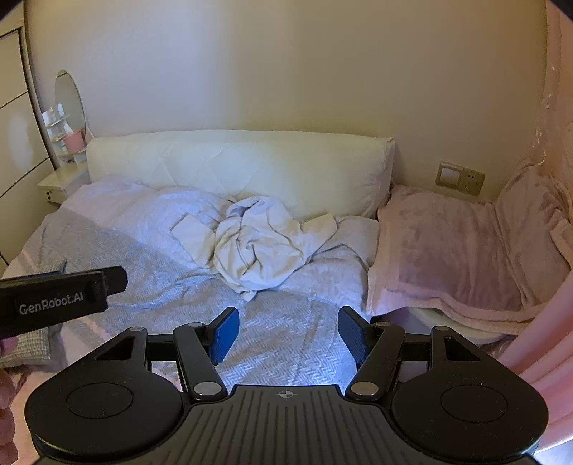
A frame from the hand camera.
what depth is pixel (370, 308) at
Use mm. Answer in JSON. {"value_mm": 590}
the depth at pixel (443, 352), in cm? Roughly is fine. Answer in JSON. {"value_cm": 7}
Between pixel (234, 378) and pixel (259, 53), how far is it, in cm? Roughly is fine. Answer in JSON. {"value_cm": 91}
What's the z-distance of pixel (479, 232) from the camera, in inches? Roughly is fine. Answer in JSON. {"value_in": 25}
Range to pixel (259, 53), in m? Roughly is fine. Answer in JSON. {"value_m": 0.69}
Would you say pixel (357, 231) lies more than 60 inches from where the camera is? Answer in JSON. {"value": false}
